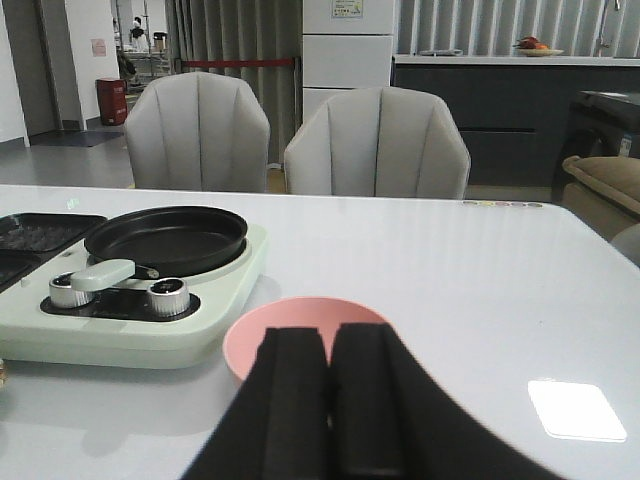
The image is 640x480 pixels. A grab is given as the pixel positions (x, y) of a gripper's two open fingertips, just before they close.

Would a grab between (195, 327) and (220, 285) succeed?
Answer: No

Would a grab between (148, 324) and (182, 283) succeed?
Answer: Yes

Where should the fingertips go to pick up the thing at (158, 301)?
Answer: [[134, 307], [202, 297]]

